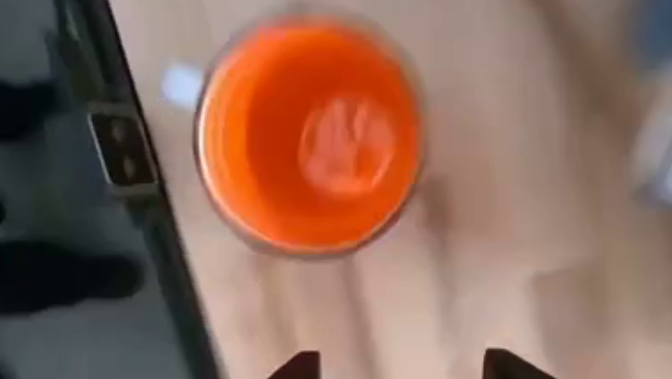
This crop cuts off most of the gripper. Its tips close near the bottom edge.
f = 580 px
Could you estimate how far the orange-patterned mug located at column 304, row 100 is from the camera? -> ~216 millimetres
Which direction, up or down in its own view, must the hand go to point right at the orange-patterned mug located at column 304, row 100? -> Up
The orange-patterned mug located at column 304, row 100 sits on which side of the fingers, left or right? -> Left
